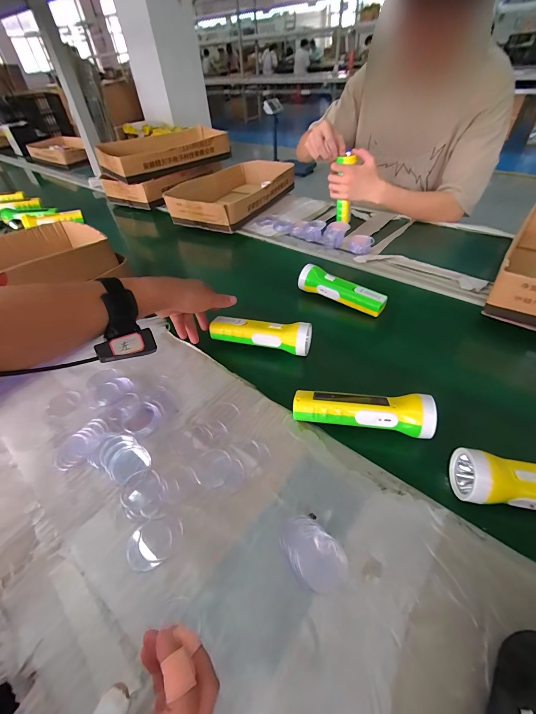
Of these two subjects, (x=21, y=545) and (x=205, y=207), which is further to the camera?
(x=205, y=207)

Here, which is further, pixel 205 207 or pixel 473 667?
pixel 205 207

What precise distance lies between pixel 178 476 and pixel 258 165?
3.462 feet

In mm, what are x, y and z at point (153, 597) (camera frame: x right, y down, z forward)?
(-106, 221, 279)

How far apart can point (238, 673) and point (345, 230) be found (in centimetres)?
75.8

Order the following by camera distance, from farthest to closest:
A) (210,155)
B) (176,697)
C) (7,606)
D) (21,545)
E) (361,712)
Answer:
1. (210,155)
2. (21,545)
3. (7,606)
4. (361,712)
5. (176,697)

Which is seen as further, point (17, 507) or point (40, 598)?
point (17, 507)

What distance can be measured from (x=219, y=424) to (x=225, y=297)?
0.20 metres

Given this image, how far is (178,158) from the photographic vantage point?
3.149ft

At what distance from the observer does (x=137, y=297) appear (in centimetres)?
39.4

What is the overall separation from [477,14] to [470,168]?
27.7cm

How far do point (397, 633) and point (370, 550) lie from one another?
0.06 m

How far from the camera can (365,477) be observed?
342 mm

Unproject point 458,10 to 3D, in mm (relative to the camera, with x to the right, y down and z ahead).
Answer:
(393, -713, 624)

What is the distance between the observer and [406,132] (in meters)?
0.84

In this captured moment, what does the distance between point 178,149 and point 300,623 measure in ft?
3.78

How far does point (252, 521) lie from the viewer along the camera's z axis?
31.5 centimetres

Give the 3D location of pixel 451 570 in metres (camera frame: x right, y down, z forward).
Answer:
(0.166, 0.193, 0.275)

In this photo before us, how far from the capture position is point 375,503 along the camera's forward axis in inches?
12.60

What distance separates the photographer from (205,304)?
457 mm

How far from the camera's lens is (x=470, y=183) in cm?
75.7

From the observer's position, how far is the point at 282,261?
87.2 cm

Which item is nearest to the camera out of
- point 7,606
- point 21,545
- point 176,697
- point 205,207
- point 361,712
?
point 176,697
